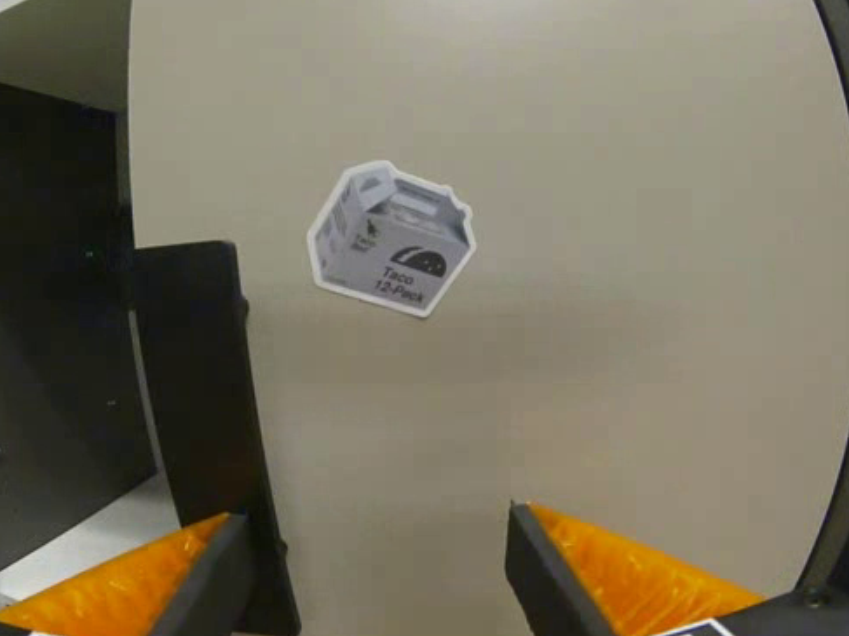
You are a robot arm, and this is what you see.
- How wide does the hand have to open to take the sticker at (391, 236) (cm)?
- Something like 4.2 centimetres.
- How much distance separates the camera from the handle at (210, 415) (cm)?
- About 13.6 centimetres.
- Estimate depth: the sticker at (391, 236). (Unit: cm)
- That's 15.6 centimetres.
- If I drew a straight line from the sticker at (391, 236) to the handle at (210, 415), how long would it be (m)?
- That's roughly 0.074 metres.
